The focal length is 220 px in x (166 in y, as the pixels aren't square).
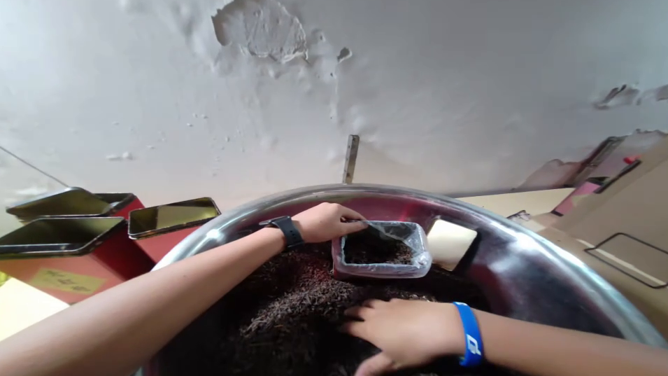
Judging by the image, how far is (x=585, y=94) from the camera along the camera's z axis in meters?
0.696

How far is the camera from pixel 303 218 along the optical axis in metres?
0.297

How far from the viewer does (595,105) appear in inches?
28.87

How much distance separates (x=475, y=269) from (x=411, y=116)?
1.748 feet

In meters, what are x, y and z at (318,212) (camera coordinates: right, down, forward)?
(-0.021, 0.047, 0.310)

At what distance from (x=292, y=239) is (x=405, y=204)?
319 millimetres

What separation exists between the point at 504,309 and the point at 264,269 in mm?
441

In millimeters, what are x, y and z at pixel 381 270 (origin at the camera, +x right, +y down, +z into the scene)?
(67, 152, 286)

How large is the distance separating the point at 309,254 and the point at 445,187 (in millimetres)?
667

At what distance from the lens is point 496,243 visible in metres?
0.388

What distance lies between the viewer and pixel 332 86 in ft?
1.734

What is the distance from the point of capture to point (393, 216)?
516 mm

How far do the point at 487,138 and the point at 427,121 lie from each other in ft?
0.920

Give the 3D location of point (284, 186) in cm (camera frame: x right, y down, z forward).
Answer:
(-13.8, -0.1, 63.5)

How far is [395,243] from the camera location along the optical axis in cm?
35.2

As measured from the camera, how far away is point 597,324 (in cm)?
22.4

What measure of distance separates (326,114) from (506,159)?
0.760 metres

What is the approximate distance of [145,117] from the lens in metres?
0.487
